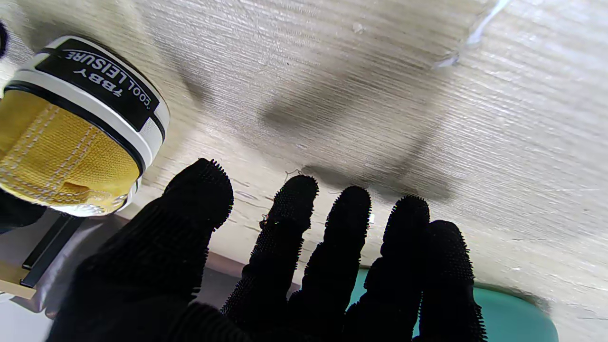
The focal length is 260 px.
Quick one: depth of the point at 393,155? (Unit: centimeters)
10.8
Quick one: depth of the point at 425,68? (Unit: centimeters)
7.2
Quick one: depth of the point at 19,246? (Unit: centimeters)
50.8
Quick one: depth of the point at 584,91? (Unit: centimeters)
6.3
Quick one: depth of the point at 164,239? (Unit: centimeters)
6.6
